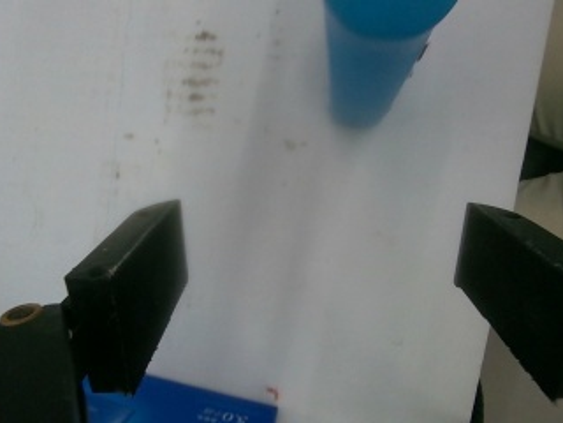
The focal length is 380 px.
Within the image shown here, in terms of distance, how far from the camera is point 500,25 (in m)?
0.26

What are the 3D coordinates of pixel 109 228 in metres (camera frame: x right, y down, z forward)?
(-0.135, 0.013, 0.300)

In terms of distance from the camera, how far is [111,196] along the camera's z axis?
0.983 feet

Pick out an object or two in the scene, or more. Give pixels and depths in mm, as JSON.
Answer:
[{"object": "bottle", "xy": [377, 60], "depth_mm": 142}]

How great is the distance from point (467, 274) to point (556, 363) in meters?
0.03

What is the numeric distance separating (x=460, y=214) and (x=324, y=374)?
0.15 m

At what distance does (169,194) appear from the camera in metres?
0.29

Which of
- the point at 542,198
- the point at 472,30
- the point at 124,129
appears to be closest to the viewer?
the point at 472,30

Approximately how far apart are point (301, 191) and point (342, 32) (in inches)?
6.20

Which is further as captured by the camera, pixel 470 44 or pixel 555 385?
pixel 470 44

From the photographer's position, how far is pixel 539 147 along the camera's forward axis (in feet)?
1.57

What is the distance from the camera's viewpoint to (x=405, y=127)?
0.27 metres

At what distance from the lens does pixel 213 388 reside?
0.975 ft

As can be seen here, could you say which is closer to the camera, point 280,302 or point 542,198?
point 280,302

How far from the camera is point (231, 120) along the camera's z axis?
28.6cm

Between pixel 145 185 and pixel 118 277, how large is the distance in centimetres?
24.0

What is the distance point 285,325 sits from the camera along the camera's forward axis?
288 millimetres

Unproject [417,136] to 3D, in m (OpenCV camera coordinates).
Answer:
(0.097, -0.053, 0.271)
